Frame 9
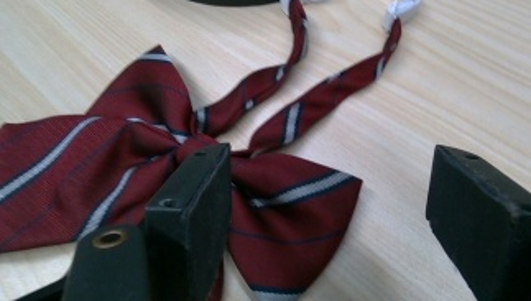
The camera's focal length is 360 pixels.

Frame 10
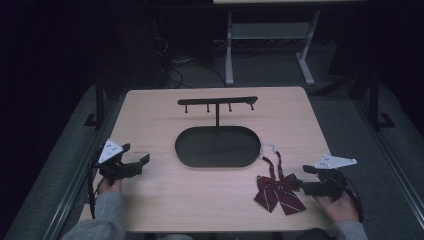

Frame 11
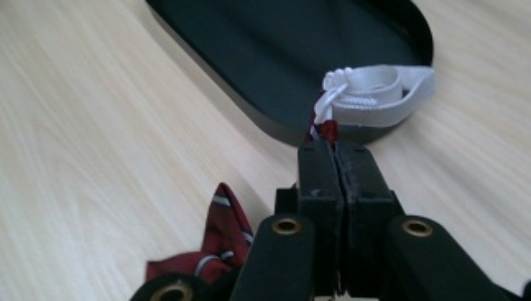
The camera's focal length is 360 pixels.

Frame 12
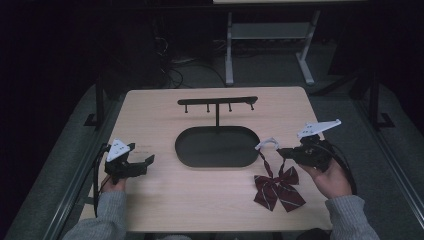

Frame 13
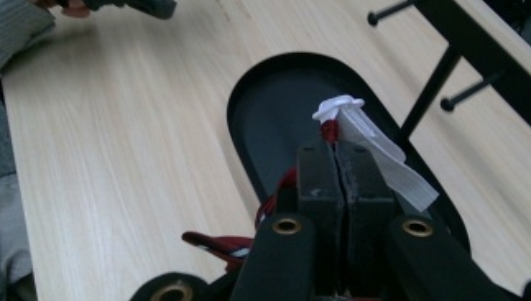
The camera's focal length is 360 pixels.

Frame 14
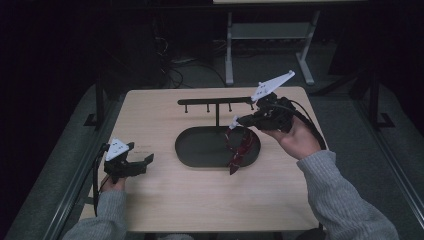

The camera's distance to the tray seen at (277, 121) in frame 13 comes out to 15.2 in.
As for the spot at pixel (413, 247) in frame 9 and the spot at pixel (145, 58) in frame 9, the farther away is the spot at pixel (145, 58) in frame 9.
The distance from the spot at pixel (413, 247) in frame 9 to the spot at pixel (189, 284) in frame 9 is 3.7 in.
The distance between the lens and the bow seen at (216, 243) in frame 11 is 9.0 in.
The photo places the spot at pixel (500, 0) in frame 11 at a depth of 11.8 in.
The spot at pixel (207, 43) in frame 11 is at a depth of 12.4 in.
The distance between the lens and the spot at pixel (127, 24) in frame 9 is 8.3 in.
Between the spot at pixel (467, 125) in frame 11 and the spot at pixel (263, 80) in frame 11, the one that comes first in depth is the spot at pixel (467, 125) in frame 11.
